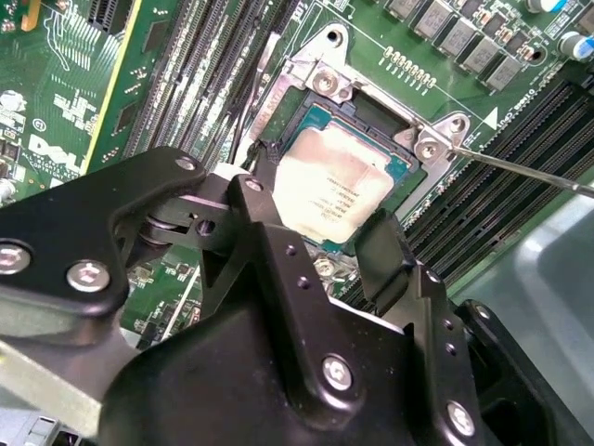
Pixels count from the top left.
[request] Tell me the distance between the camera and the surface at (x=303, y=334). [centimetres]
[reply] 6.7
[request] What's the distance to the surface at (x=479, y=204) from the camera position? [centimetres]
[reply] 15.5
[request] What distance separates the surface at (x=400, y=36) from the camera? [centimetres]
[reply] 12.4
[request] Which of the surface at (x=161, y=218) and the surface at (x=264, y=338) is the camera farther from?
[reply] surface at (x=161, y=218)
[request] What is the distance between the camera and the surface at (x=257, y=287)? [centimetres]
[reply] 8.3
